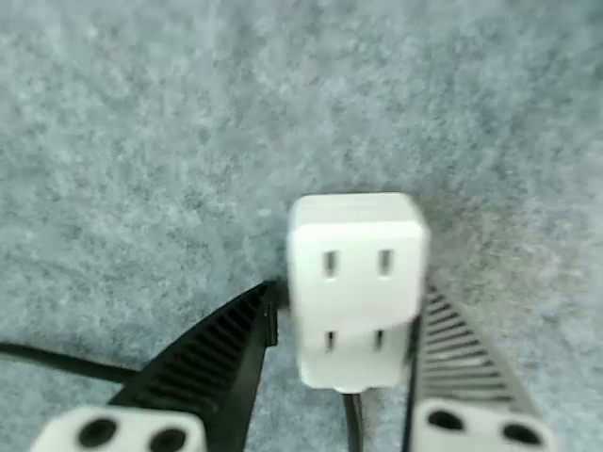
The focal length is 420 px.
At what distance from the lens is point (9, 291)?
0.118 m

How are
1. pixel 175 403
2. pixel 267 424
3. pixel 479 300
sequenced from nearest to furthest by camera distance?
pixel 175 403 → pixel 479 300 → pixel 267 424

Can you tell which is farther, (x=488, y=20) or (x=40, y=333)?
(x=40, y=333)

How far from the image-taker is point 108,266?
11.3 centimetres

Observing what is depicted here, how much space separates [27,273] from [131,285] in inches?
1.11

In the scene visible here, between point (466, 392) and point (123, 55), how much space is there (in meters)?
0.097

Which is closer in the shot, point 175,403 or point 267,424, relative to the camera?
point 175,403

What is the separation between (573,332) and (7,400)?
6.77 inches

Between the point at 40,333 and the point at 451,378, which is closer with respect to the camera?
the point at 451,378

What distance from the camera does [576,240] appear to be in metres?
0.104

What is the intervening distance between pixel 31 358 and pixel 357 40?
0.414 ft

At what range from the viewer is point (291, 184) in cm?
10.1

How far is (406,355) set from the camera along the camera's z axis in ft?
0.356

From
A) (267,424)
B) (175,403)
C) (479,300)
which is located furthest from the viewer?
(267,424)

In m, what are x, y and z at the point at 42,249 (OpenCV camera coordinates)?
(-0.068, 0.006, 0.112)

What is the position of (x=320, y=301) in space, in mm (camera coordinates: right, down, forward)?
(5, 18, 99)

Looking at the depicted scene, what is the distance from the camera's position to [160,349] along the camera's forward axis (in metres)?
0.125

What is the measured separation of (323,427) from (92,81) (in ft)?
0.381

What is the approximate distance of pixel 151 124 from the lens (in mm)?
97

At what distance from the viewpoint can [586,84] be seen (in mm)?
89

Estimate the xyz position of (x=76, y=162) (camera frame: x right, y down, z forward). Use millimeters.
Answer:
(-53, -15, 102)

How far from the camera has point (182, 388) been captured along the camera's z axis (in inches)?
3.37
